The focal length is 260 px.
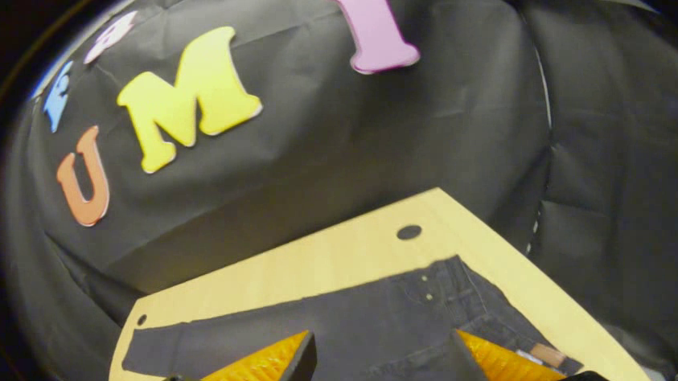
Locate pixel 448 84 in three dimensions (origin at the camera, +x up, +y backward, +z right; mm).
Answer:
(312, -557, 256)

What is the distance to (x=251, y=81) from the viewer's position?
452mm

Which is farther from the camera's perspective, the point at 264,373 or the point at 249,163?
the point at 249,163

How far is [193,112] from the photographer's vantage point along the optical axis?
43.0 centimetres

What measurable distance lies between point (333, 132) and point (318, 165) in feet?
0.29

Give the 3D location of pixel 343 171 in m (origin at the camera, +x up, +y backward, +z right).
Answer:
(0.047, -0.566, 0.008)

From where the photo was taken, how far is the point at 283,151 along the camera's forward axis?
52.2 cm

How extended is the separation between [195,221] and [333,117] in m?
0.38

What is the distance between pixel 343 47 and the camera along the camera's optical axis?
0.48m

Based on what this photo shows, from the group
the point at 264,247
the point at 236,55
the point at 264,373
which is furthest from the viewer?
the point at 264,247

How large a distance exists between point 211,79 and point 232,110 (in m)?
0.09

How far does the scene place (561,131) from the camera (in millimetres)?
523

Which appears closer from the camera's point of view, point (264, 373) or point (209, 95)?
point (264, 373)

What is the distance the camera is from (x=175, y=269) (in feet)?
1.64

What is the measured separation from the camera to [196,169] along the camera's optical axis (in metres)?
0.46

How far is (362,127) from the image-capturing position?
546mm

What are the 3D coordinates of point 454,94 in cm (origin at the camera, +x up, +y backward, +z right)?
(28.9, -56.7, 27.6)

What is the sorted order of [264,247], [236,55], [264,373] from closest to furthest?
[264,373] → [236,55] → [264,247]

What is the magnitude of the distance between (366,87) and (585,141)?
2.011ft

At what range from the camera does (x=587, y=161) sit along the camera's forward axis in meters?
0.48

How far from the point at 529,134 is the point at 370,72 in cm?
50.8

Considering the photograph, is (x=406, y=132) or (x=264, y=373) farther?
(x=406, y=132)

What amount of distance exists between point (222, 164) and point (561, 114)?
33.55 inches
